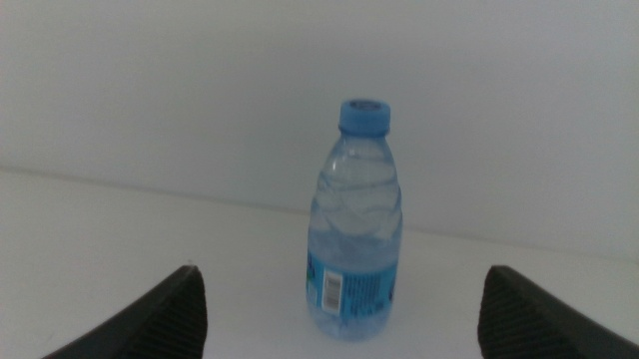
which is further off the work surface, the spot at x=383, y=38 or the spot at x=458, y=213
the spot at x=383, y=38
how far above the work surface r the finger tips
16.1 cm
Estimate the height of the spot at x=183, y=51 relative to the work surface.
15.8 cm
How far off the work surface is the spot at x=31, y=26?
16.8 cm
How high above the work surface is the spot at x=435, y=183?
5.5 cm
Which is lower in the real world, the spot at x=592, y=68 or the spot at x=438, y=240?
the spot at x=438, y=240
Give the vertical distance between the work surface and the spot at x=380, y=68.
16.1 cm
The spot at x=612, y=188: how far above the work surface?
7.6 cm
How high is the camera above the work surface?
23.8 cm
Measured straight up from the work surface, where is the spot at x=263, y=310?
0.0 cm
